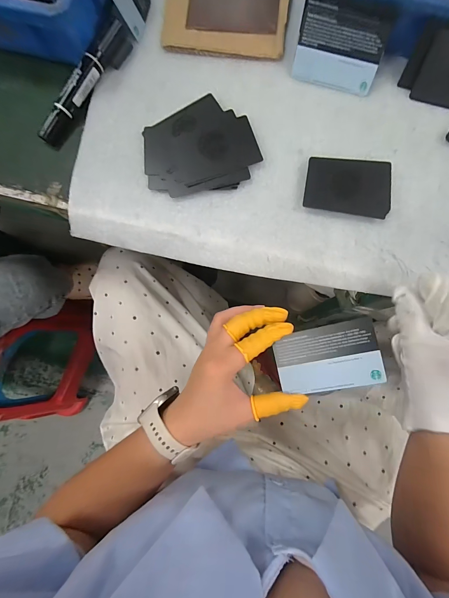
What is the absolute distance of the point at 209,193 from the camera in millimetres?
305

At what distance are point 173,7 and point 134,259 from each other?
295 mm

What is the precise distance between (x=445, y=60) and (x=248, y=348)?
341 millimetres

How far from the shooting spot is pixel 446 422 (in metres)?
0.21

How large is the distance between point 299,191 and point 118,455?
32.7 cm

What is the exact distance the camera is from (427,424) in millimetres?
221

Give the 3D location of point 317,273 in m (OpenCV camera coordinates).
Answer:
(0.099, -0.025, 0.292)

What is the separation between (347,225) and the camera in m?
0.29

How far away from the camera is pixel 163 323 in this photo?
0.44 m

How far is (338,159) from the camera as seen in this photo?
0.30 metres

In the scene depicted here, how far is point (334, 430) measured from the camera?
407 millimetres

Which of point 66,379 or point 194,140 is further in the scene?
point 66,379

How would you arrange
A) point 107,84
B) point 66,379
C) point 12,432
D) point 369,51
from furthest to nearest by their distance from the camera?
point 12,432, point 66,379, point 107,84, point 369,51

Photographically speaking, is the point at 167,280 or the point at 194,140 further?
the point at 167,280

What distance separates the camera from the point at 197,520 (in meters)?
0.21

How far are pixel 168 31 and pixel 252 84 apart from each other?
10.3cm

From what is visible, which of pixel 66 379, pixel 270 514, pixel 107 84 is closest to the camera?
pixel 270 514

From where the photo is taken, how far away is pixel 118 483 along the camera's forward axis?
27.0 cm

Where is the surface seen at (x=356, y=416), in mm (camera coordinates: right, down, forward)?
(200, 177, 402)

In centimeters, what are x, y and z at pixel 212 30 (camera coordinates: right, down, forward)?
(-1.0, -28.2, 32.4)

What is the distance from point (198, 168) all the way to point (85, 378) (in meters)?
0.91

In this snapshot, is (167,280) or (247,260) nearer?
(247,260)

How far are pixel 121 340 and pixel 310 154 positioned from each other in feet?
1.15
